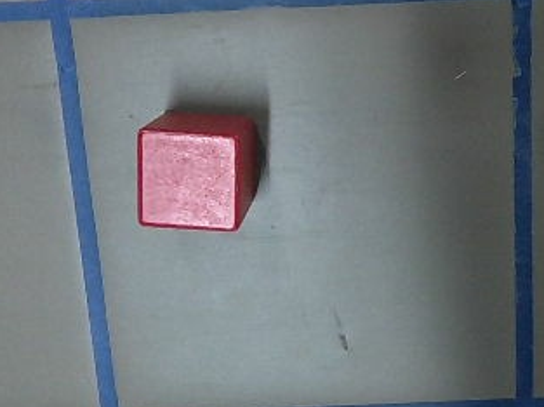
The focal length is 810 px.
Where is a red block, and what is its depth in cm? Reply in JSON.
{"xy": [199, 159], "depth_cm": 38.4}
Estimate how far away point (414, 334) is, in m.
0.459
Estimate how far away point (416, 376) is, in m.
0.465
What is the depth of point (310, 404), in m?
0.469
